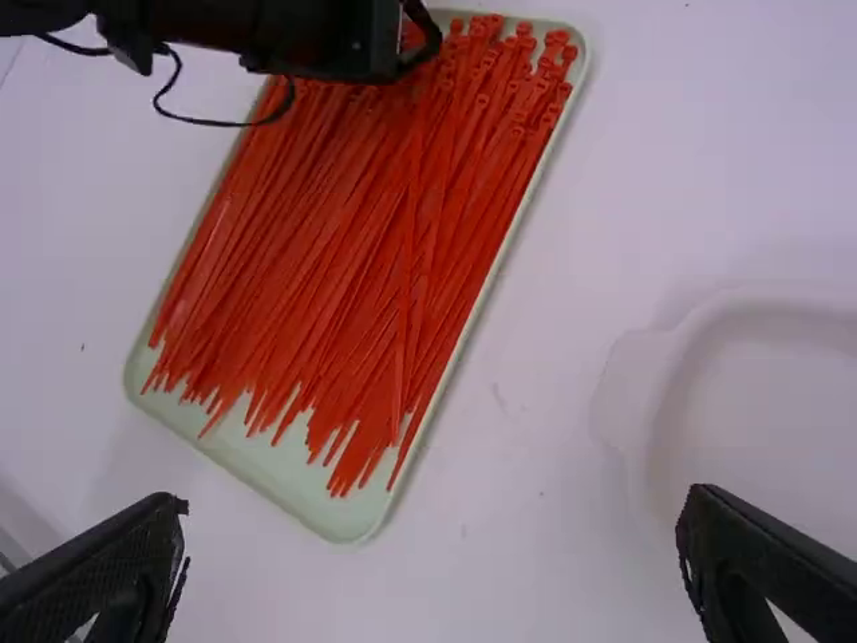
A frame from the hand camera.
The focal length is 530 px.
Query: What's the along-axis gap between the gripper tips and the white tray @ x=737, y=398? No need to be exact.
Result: It's 160 mm.
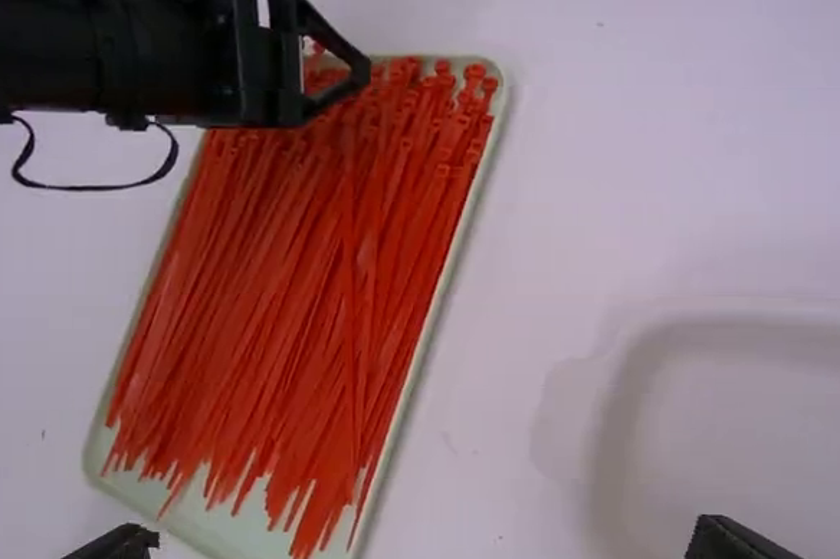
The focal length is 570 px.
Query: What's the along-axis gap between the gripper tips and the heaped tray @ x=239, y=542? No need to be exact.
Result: It's 212 mm.
